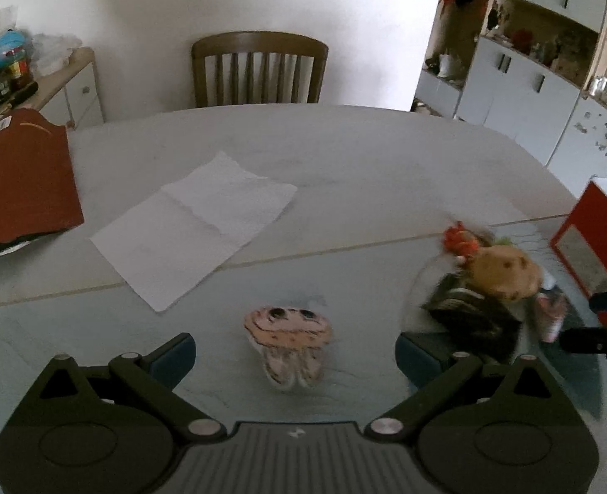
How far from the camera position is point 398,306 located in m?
0.218

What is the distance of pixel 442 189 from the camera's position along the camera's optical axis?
0.339m

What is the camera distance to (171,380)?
10.4 centimetres

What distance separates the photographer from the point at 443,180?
352 millimetres

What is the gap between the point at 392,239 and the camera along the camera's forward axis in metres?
0.266

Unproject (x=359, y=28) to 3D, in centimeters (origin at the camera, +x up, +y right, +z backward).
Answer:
(81.2, 21.2, -93.6)

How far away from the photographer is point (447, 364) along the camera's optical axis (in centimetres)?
9.2

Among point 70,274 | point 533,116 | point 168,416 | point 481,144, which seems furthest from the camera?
point 533,116

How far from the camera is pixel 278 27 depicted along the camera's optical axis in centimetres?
86.5

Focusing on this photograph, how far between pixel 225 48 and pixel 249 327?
3.213 ft

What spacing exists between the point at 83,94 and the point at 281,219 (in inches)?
32.43

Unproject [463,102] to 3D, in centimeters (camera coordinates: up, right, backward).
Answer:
(123.1, 135.2, -217.4)

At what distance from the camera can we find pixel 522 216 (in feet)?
1.105

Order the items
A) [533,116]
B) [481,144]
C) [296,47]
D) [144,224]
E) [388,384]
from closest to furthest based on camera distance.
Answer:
[388,384]
[144,224]
[481,144]
[296,47]
[533,116]

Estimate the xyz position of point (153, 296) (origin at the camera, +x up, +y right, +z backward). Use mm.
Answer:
(-33, -104, -197)

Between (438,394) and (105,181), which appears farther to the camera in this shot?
(105,181)

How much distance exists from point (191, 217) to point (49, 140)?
0.786 ft

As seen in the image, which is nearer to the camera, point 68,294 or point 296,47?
point 68,294

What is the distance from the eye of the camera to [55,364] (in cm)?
6.9

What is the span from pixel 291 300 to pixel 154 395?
0.147m

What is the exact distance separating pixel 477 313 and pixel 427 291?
0.160 ft

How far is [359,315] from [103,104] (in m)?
1.104

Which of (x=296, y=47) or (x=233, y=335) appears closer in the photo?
(x=233, y=335)
